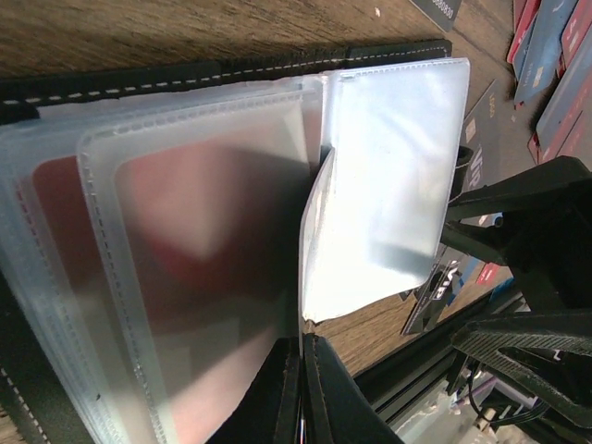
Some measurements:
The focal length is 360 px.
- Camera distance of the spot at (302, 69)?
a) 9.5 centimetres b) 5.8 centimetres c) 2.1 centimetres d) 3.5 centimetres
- a
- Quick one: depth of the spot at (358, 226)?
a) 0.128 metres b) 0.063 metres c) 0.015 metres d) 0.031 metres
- a
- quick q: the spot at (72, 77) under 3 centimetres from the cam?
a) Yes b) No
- b
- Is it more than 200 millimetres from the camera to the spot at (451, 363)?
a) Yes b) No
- a
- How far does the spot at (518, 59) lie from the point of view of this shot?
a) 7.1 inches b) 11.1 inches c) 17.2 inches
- a
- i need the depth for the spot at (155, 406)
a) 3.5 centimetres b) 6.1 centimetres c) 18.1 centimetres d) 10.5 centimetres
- d
